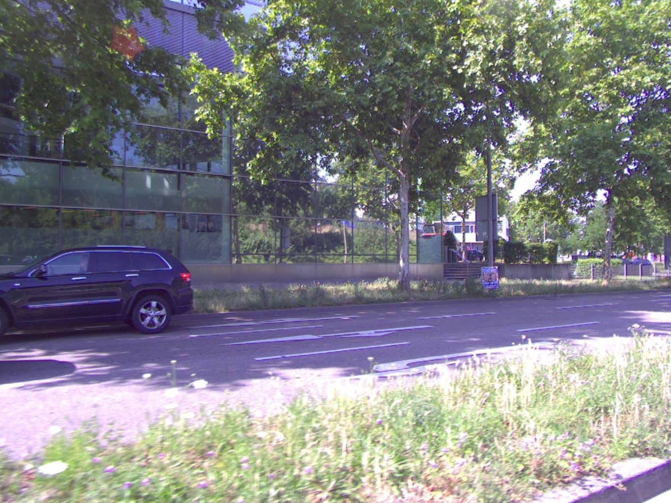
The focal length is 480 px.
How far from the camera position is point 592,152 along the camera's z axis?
850 inches

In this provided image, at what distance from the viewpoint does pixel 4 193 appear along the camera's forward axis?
63.1 ft

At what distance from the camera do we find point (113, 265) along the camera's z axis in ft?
30.5

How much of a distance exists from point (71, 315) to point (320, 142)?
8.88 m

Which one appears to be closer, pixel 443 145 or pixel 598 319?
pixel 598 319

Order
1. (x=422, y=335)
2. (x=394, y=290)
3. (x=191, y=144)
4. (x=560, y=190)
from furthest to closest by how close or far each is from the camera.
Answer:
(x=191, y=144)
(x=560, y=190)
(x=394, y=290)
(x=422, y=335)

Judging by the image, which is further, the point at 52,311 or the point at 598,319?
the point at 598,319

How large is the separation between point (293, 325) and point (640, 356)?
623 centimetres

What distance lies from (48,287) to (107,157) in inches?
276

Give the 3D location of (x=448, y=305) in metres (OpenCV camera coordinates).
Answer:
(3.38, 1.57, 14.75)

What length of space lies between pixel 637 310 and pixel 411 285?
779 centimetres

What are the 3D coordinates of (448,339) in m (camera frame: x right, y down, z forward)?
(1.89, 1.43, 8.22)

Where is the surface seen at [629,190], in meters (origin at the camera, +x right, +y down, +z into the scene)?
(17.99, -3.63, 30.54)

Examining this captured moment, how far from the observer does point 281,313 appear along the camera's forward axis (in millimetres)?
12504

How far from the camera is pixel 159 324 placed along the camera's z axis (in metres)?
9.92

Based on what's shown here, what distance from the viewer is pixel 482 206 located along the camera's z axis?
2116cm

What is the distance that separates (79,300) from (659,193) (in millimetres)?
31554

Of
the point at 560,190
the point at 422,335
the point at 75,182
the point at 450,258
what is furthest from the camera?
the point at 450,258

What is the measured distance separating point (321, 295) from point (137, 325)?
21.2ft

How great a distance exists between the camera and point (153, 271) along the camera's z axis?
31.9ft

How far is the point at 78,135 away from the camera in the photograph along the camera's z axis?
46.4 ft

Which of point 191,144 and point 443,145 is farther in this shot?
point 191,144

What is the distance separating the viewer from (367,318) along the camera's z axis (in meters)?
11.3
